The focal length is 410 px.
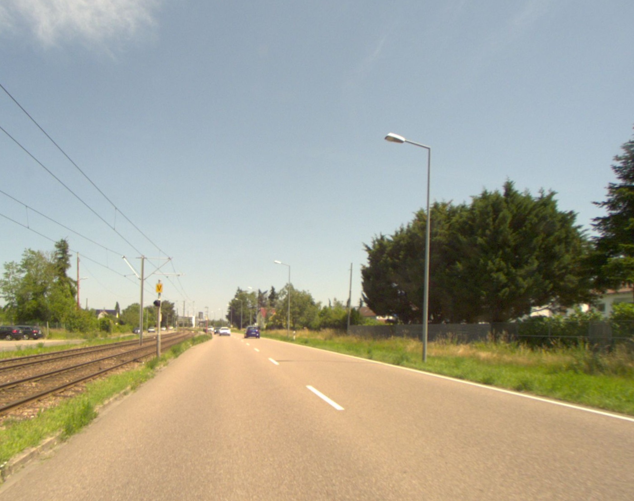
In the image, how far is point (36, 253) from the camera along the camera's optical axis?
61.8 metres

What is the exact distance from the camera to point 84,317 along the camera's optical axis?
156ft

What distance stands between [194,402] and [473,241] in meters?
24.0

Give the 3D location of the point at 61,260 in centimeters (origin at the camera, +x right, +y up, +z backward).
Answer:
(-4569, -101, -6715)

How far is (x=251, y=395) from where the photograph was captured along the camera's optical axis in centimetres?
939

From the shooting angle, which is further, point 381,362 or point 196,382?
point 381,362

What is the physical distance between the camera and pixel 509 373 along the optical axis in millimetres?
14438

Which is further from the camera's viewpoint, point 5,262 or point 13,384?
point 5,262

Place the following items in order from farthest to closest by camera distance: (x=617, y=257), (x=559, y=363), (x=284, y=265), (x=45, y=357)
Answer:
(x=284, y=265)
(x=617, y=257)
(x=45, y=357)
(x=559, y=363)

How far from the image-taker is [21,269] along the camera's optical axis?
62220mm

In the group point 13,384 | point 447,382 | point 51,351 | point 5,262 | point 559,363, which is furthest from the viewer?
point 5,262

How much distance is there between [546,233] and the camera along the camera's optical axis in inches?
1143

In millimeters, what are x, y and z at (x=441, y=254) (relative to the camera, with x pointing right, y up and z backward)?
(7952, -568, -31055)

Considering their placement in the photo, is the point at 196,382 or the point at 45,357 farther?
the point at 45,357

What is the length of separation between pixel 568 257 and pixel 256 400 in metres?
26.5

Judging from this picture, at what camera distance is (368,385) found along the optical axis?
37.1 feet

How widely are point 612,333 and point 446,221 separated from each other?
1242 centimetres

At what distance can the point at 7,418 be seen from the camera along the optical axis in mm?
5864

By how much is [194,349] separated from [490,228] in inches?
790

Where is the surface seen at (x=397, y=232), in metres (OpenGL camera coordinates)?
(7.00, 1.40, -43.10)

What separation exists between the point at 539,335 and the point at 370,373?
1536 centimetres

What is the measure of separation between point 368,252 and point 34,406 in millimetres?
39109

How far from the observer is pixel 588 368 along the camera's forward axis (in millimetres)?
13565
